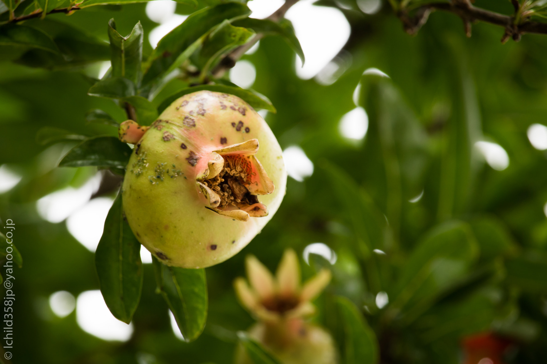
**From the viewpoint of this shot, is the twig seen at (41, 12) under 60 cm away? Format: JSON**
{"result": true}

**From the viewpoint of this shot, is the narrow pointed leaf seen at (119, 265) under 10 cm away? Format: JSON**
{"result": false}

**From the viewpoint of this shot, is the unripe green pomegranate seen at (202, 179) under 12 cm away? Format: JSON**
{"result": false}

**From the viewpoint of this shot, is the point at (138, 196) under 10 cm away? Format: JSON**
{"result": false}

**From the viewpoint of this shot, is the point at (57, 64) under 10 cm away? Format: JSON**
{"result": false}

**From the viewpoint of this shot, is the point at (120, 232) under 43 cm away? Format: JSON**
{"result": true}

